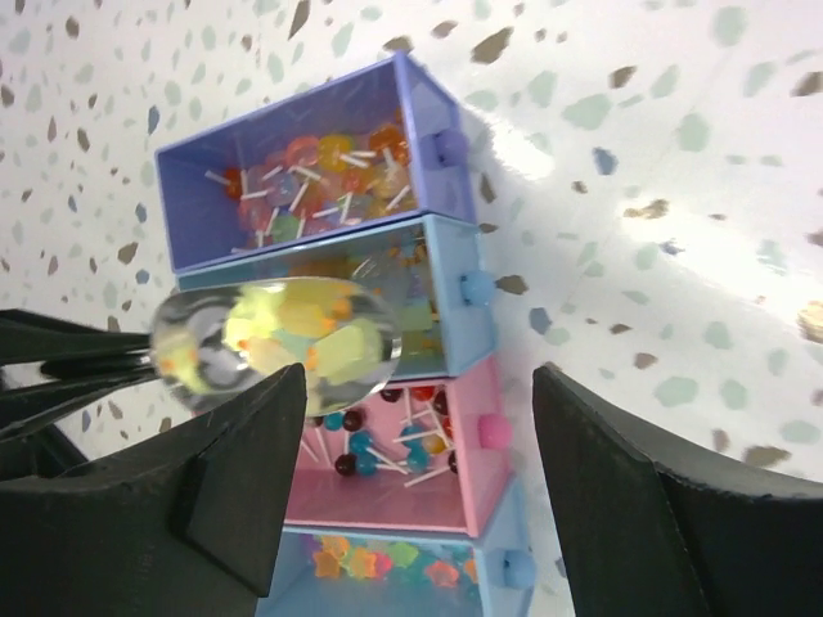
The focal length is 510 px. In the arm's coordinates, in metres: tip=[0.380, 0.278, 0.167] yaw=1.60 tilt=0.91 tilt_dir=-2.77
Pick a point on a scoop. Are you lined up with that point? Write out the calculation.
Scoop: at (221, 339)
Going straight down, the gripper lands at: (524, 338)
Gap right in the picture ≈ -0.097 m
Gap up in the picture ≈ 0.006 m
Picture right, in the arm's axes = (cos(yaw), sin(yaw)) = (cos(1.60), sin(1.60)) = (-0.029, 1.000)
Picture up, in the arm's axes = (-sin(yaw), cos(yaw)) = (-1.000, -0.029)
Move = gap right × picture right + gap up × picture up = -0.097 × (-0.029, 1.000) + 0.006 × (-1.000, -0.029) = (-0.003, -0.097) m
New position = tip + move = (0.380, 0.278) + (-0.003, -0.097) = (0.377, 0.181) m
Distance to move = √((-0.003)² + (-0.097)²) = 0.097 m
Lined up (within 0.02 m)? 0.097 ≥ 0.02, so no
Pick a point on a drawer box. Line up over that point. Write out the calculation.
Drawer box: at (390, 103)
Going straight down, the gripper lands at: (524, 338)
Gap right in the picture ≈ -0.065 m
Gap up in the picture ≈ 0.128 m
Picture right, in the arm's axes = (cos(yaw), sin(yaw)) = (cos(1.60), sin(1.60)) = (-0.029, 1.000)
Picture up, in the arm's axes = (-sin(yaw), cos(yaw)) = (-1.000, -0.029)
Move = gap right × picture right + gap up × picture up = -0.065 × (-0.029, 1.000) + 0.128 × (-1.000, -0.029) = (-0.126, -0.069) m
New position = tip + move = (0.380, 0.278) + (-0.126, -0.069) = (0.254, 0.209) m
Distance to move = √((-0.126)² + (-0.069)²) = 0.144 m
Lined up before moving (within 0.02 m)? 0.144 ≥ 0.02, so no
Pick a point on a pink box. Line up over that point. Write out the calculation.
Pink box: at (450, 501)
Going straight down, the gripper lands at: (524, 338)
Gap right in the picture ≈ -0.028 m
Gap up in the picture ≈ -0.084 m
Picture right, in the arm's axes = (cos(yaw), sin(yaw)) = (cos(1.60), sin(1.60)) = (-0.029, 1.000)
Picture up, in the arm's axes = (-sin(yaw), cos(yaw)) = (-1.000, -0.029)
Move = gap right × picture right + gap up × picture up = -0.028 × (-0.029, 1.000) + (-0.084) × (-1.000, -0.029) = (0.085, -0.026) m
New position = tip + move = (0.380, 0.278) + (0.085, -0.026) = (0.465, 0.252) m
Distance to move = √(0.085² + (-0.026)²) = 0.089 m
Lined up before moving (within 0.02 m)? 0.089 ≥ 0.02, so no
